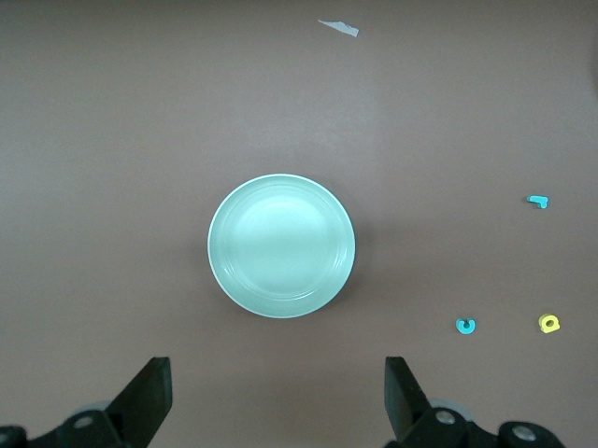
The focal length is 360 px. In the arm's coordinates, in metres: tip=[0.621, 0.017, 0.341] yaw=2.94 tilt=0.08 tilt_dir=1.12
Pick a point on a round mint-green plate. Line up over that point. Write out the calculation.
Round mint-green plate: at (281, 237)
Spot straight below the gripper: (299, 232)
Error right in the picture ≈ -0.025 m
Error up in the picture ≈ -0.008 m
Picture right, in the arm's axes = (cos(yaw), sin(yaw)) = (cos(2.94), sin(2.94)) = (-0.980, 0.200)
Picture up, in the arm's axes = (-sin(yaw), cos(yaw)) = (-0.200, -0.980)
Move = error right · picture right + error up · picture up = -0.025 · (-0.980, 0.200) + (-0.008) · (-0.200, -0.980) = (0.026, 0.003) m
Target = tip + move = (0.621, 0.017) + (0.026, 0.003) = (0.647, 0.020) m
Distance to move = √(0.026² + 0.003²) = 0.026 m
Lined up before moving (within 0.02 m)? 0.026 ≥ 0.02, so no
